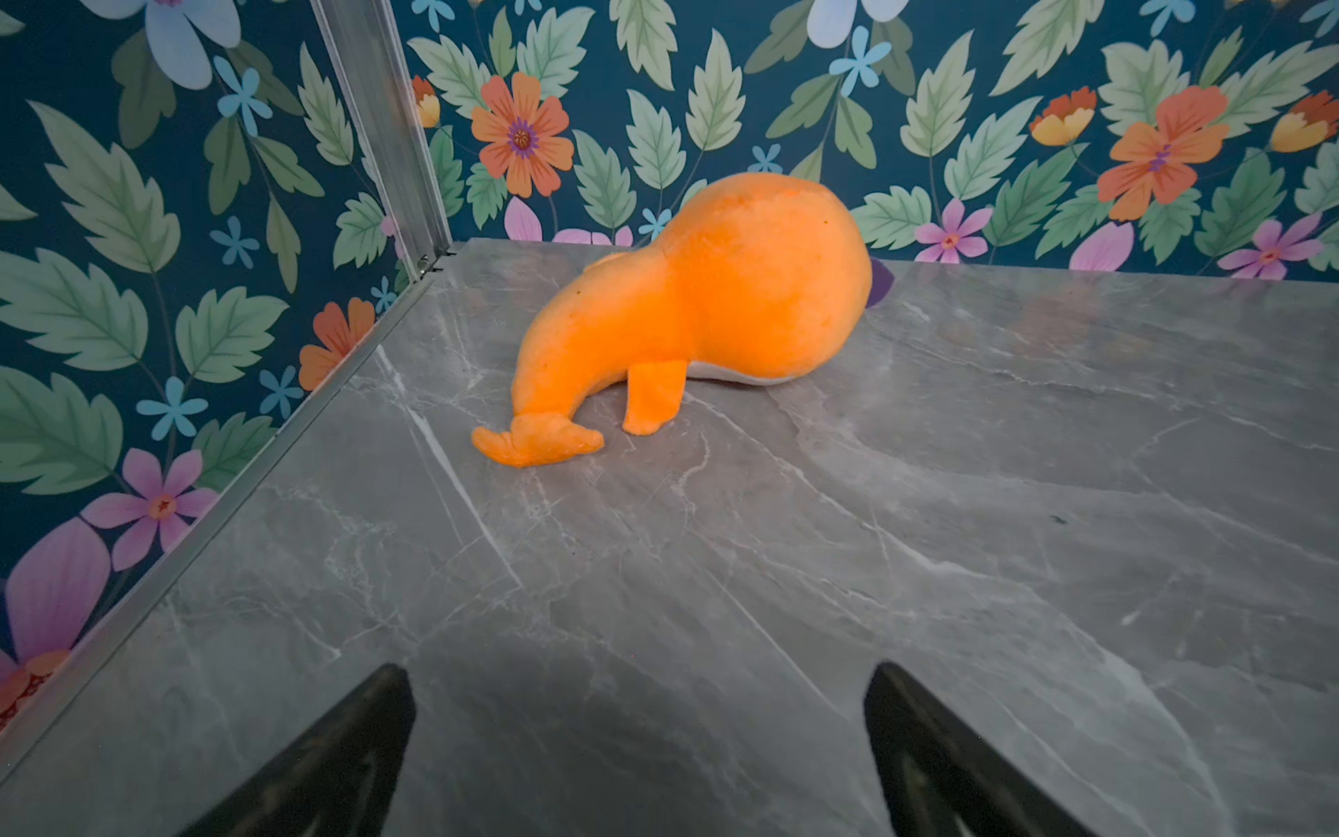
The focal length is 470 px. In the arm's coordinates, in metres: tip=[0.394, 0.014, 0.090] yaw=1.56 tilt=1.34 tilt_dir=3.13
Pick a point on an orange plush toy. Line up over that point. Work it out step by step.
Orange plush toy: pixel (741, 298)
Where the gripper would land: (648, 802)
Error right in the image ≈ 0.046 m
Error up in the image ≈ 0.170 m
Image right, in the arm's axes = (cos(yaw), sin(yaw)) = (cos(1.56), sin(1.56)) = (0.011, 1.000)
Image up, in the arm's axes = (-sin(yaw), cos(yaw)) = (-1.000, 0.011)
Move = error right × image right + error up × image up = 0.046 × (0.011, 1.000) + 0.170 × (-1.000, 0.011) = (-0.169, 0.048) m
New position = tip + move = (0.394, 0.014) + (-0.169, 0.048) = (0.225, 0.062) m
Distance to move = √((-0.169)² + 0.048²) = 0.176 m
Lined up already (within 0.02 m)? 0.176 ≥ 0.02, so no
